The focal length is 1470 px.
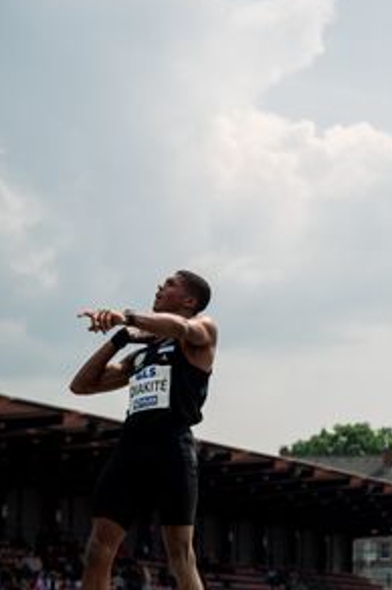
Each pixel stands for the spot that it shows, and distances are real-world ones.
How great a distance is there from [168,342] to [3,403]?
1152 inches

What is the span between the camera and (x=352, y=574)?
7599cm

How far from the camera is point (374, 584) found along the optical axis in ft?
245

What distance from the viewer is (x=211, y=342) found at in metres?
8.50

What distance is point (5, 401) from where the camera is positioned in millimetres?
37300

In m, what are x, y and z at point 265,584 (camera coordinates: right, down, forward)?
(2.88, 12.01, 60.77)

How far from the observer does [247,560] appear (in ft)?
218

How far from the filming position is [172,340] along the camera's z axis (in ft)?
28.0

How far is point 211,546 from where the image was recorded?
6288cm

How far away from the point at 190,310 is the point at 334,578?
207 ft

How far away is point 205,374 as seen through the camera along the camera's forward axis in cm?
862

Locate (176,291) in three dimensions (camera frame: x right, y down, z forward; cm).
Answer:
(-11, -2, 878)

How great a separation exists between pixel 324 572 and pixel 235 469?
24.0 metres

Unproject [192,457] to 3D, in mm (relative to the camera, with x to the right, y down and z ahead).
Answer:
(-17, 939, 8495)

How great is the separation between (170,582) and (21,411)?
15.6 metres

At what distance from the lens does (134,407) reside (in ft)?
28.2
